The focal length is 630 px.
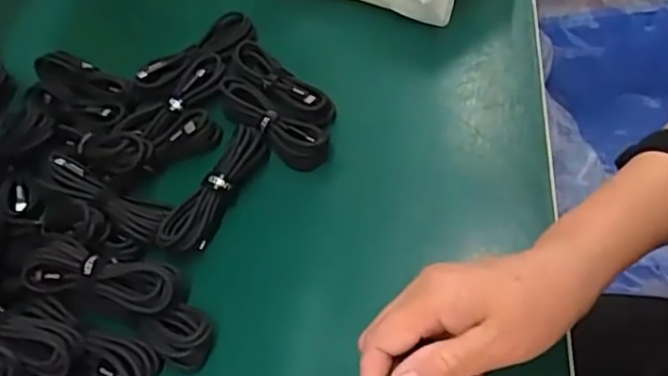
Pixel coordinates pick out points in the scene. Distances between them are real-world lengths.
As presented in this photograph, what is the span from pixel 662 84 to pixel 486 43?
0.921 meters

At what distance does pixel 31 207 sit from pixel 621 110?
1.162 metres

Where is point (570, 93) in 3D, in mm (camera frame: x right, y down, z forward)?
(494, -197, 1282)

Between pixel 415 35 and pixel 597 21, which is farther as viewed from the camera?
pixel 597 21

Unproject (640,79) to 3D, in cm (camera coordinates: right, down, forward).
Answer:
(62.9, -22.3, 125.0)

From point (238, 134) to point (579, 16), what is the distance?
91.2 cm

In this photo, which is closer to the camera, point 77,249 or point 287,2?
point 77,249

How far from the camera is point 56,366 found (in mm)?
419

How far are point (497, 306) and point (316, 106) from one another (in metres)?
0.246

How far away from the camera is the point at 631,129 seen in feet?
4.230

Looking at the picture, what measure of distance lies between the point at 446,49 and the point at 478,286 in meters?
0.282

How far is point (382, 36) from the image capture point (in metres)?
0.560

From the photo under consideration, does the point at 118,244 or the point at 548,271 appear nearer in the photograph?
the point at 548,271

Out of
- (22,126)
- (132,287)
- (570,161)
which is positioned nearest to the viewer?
(132,287)

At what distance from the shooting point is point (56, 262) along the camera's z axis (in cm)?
45.1

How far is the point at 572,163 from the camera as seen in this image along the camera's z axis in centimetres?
112.8

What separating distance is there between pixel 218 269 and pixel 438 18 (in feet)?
0.899

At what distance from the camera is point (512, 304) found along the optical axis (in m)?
0.302

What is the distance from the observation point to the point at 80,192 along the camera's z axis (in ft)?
1.605

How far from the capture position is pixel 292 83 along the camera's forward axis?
518 millimetres

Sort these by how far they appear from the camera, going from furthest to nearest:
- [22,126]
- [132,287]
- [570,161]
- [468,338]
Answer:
[570,161] → [22,126] → [132,287] → [468,338]

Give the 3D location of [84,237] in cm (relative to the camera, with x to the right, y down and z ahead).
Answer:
(-17.6, 3.5, 46.5)

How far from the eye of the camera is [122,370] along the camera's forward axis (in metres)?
0.421
